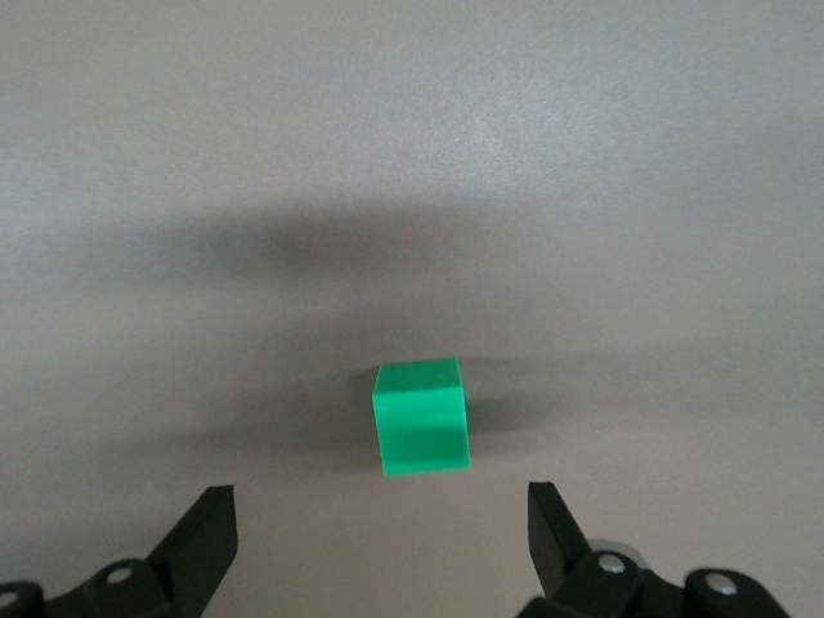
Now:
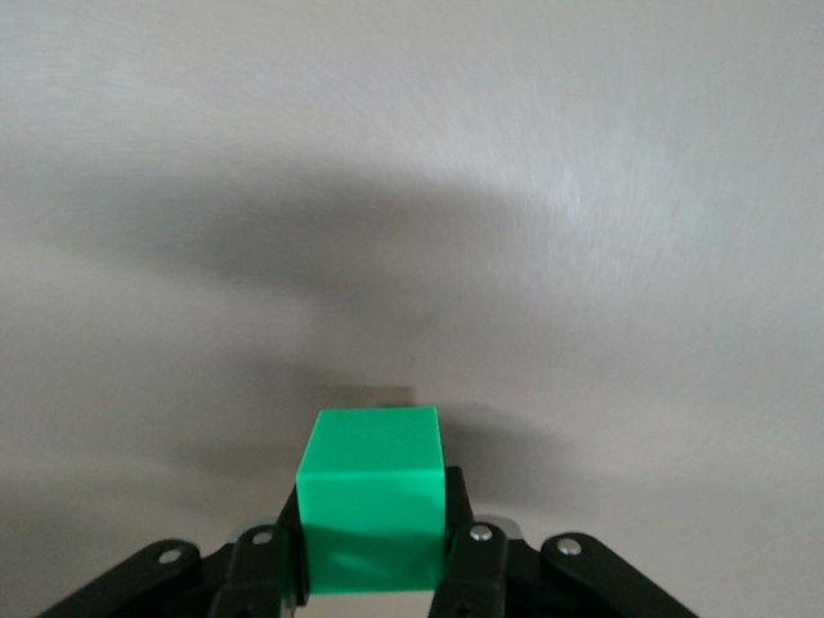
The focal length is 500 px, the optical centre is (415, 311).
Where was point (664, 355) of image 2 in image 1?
[601, 226]
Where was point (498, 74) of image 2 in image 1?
[401, 72]
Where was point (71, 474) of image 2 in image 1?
[213, 473]
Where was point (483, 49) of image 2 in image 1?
[383, 60]
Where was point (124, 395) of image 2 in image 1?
[229, 402]
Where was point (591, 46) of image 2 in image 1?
[458, 27]
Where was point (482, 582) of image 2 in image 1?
on the gripper
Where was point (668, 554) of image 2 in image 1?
[665, 373]
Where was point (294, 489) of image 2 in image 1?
[369, 412]
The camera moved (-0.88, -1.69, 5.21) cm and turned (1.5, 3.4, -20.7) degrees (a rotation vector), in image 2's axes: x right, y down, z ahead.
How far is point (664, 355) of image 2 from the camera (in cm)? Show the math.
In image 1: (601, 226)
Lens distortion: small
Without the rotation = (601, 226) rotated by (-1.5, -3.4, 20.7) degrees = (583, 305)
Parallax in x = 583 − 664 = -81 px
Pixels from centre = 583 − 415 = 168 px
Depth = (focal length × move right − pixels from centre × move ahead) ÷ parallax = (500 × (-0.88) − 168 × 5.21) ÷ (-81) = (-440 − 875.28) ÷ (-81) = -1315.28 ÷ (-81) = 16.2 cm
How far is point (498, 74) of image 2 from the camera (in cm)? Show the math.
In image 1: (401, 72)
Lens distortion: small
Without the rotation = (401, 72) rotated by (-1.5, -3.4, 20.7) degrees = (454, 93)
Parallax in x = 454 − 498 = -44 px
Pixels from centre = 454 − 415 = 39 px
Depth = (focal length × move right − pixels from centre × move ahead) ÷ parallax = (500 × (-0.88) − 39 × 5.21) ÷ (-44) = (-440 − 203.19) ÷ (-44) = -643.19 ÷ (-44) = 14.6 cm
